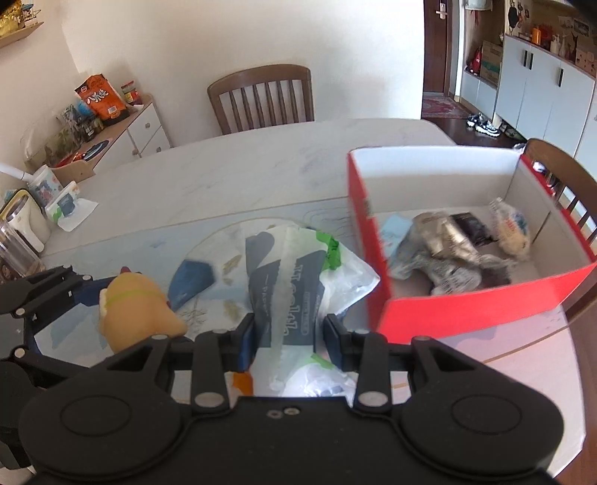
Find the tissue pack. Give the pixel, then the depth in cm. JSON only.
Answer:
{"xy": [287, 283], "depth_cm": 12.0}

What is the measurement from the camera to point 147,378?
59 millimetres

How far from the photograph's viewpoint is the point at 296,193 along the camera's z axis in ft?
1.486

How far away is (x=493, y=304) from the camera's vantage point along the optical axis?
0.205 m

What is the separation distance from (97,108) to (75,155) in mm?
284

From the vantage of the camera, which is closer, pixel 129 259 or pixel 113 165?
pixel 129 259

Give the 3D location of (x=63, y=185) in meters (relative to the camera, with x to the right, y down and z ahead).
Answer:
(-0.764, -0.235, 0.667)

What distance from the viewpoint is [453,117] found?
6.843ft

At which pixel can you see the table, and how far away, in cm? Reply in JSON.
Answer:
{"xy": [224, 175], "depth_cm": 52.1}

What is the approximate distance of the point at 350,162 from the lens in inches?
12.77

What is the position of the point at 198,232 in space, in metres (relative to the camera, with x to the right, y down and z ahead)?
(-0.152, -0.038, 0.431)

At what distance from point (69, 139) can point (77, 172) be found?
0.301m

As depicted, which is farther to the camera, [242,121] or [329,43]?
[242,121]

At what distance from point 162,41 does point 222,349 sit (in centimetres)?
132.9

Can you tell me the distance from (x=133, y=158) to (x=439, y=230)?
3.547ft

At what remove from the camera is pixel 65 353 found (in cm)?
31.7

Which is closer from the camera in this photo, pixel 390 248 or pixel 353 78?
pixel 390 248

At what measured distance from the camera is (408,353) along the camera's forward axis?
0.089 metres

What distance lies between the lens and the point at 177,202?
493 mm
